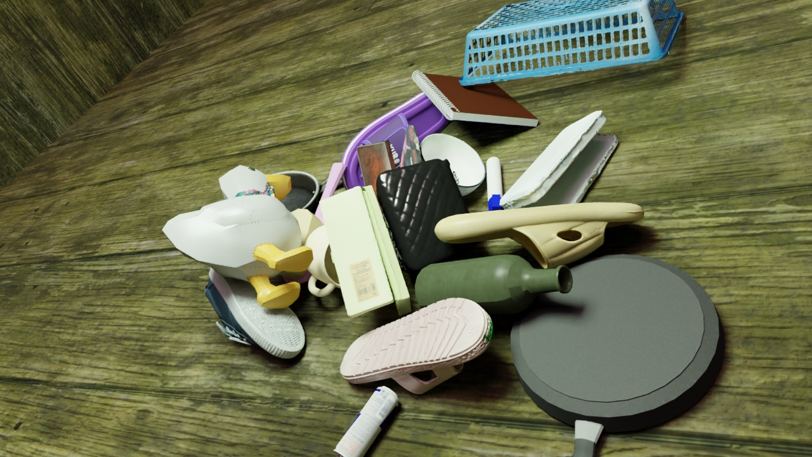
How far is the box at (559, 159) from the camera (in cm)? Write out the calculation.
Edges: (600, 111), (511, 208)
Physical span parallel to the image plane ≈ 19.7 cm
Span in the image = √((600 - 511)² + (208 - 111)²) = 132 px
Focal length ≈ 580 px
Depth = focal length × physical span / span in the image = 580 × 19.7 / 132 = 86.6 cm
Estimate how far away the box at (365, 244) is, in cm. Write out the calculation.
Edges: (346, 190), (379, 308)
Physical span parallel to the image plane ≈ 17.5 cm
Span in the image = √((379 - 346)² + (308 - 190)²) = 123 px
Depth = focal length × physical span / span in the image = 580 × 17.5 / 123 = 82.5 cm
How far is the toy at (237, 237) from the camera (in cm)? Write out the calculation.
Edges: (171, 219), (294, 303)
Physical span parallel to the image plane ≈ 23.1 cm
Span in the image = √((294 - 171)² + (303 - 219)²) = 149 px
Depth = focal length × physical span / span in the image = 580 × 23.1 / 149 = 89.9 cm
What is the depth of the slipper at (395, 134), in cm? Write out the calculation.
Edges: (343, 179), (440, 112)
Physical span parallel to the image plane ≈ 21.6 cm
Span in the image = √((440 - 343)² + (179 - 112)²) = 118 px
Depth = focal length × physical span / span in the image = 580 × 21.6 / 118 = 106.2 cm
